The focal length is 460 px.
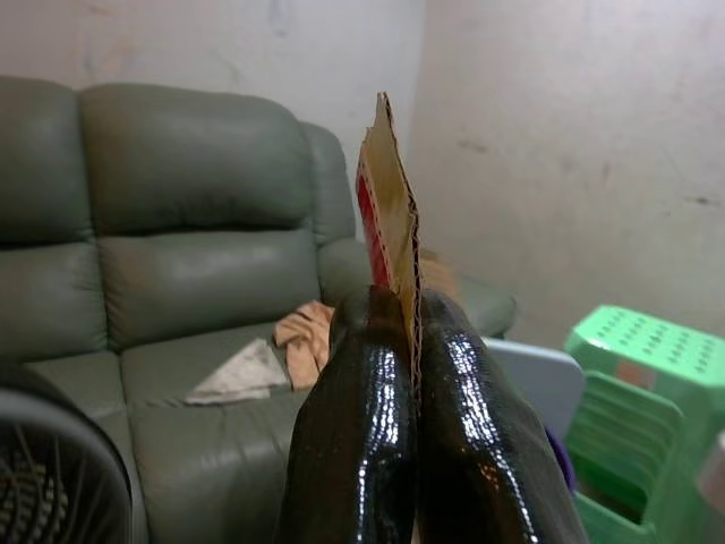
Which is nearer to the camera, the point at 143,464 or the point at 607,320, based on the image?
the point at 143,464

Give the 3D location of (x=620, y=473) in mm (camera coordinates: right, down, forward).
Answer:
(462, 366, 837)

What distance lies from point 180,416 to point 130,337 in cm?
28.3

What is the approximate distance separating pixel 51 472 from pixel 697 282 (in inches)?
44.91

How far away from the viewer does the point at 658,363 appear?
2.637 feet

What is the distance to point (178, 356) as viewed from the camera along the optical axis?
935 millimetres

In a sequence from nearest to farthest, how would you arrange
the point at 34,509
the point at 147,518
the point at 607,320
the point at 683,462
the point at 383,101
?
the point at 383,101 < the point at 34,509 < the point at 147,518 < the point at 683,462 < the point at 607,320

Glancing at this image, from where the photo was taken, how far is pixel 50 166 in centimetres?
89.0

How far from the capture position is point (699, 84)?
3.079ft

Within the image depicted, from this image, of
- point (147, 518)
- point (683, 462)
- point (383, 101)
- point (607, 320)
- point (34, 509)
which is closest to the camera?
point (383, 101)

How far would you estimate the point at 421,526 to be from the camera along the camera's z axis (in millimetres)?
63

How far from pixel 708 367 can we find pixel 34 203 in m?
1.288

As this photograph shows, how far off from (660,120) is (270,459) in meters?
1.057

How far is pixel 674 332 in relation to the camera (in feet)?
2.990

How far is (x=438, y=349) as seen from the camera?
0.069 m

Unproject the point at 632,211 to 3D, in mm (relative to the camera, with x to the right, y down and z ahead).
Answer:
(622, -147, 1071)

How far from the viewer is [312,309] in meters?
1.114

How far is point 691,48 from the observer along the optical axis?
0.944 meters

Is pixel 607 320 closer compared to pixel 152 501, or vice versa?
pixel 152 501

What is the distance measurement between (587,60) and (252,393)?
1107 mm

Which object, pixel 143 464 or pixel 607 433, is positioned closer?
pixel 143 464

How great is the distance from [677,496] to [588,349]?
28.0cm

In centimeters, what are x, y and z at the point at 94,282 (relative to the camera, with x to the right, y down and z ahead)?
(-57.2, 1.9, 95.2)
